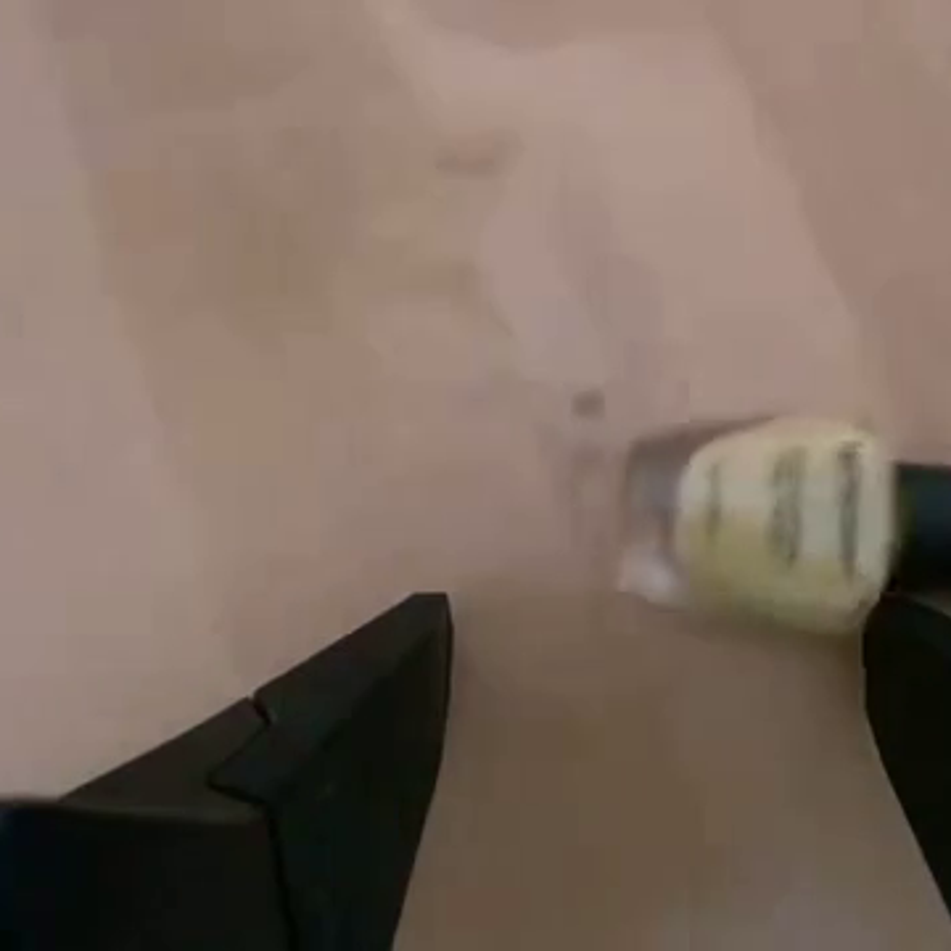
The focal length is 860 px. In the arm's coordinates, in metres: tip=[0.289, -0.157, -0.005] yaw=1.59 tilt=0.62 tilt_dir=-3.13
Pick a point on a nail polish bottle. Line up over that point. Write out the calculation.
Nail polish bottle: at (894, 532)
Where the gripper would land: (650, 625)
Offset right in the picture ~ 0.027 m
Offset up in the picture ~ 0.009 m
Picture right, in the arm's axes = (cos(yaw), sin(yaw)) = (cos(1.59), sin(1.59)) = (-0.019, 1.000)
Picture up, in the arm's axes = (-sin(yaw), cos(yaw)) = (-1.000, -0.019)
Move = offset right * picture right + offset up * picture up = 0.027 * (-0.019, 1.000) + 0.009 * (-1.000, -0.019) = (-0.010, 0.027) m
Target = tip + move = (0.289, -0.157) + (-0.010, 0.027) = (0.279, -0.130) m
Length of the move = sqrt((-0.010)**2 + 0.027**2) = 0.029 m
Already lined up (within 0.02 m)? 0.029 >= 0.02, so no
